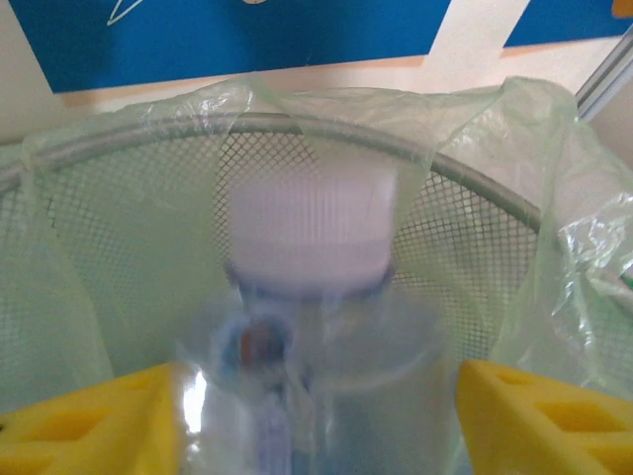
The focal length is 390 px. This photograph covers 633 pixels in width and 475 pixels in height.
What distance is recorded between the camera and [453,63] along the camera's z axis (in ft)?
1.692

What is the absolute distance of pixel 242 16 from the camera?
0.357 m

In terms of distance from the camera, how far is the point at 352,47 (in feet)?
1.416

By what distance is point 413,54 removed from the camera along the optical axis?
0.476 meters

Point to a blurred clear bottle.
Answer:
(317, 336)

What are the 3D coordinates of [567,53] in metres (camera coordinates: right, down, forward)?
(0.387, -0.283, 0.595)

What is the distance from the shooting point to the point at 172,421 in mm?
84

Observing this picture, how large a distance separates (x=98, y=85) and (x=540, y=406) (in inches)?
16.27

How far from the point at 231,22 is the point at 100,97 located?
0.144 m

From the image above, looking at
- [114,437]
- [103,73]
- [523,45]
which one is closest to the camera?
[114,437]

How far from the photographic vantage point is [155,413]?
0.075m

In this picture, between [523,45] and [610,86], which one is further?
[610,86]

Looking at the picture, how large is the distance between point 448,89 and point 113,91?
0.432 m

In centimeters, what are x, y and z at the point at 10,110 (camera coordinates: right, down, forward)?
(-27.4, -11.3, 34.4)

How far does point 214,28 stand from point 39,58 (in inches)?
5.81

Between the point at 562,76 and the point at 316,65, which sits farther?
the point at 562,76

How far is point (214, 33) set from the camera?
359 mm

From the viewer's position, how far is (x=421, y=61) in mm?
490
